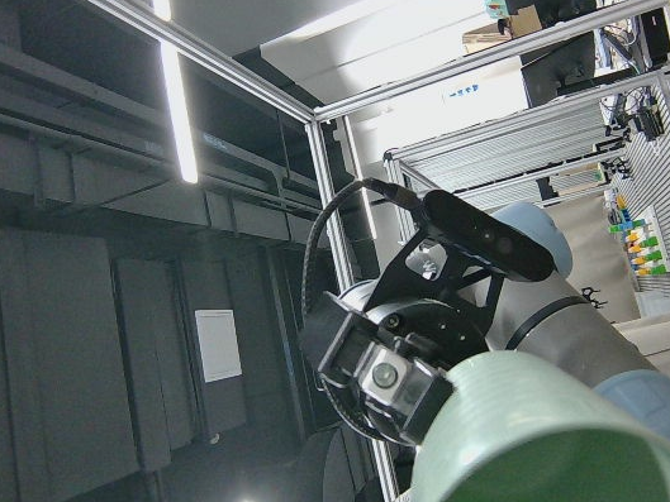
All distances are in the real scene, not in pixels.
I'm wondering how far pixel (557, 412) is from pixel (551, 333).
~252 millimeters.
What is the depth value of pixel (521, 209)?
~535 millimeters.
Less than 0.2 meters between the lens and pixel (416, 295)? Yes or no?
No.
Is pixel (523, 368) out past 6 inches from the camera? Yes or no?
Yes.
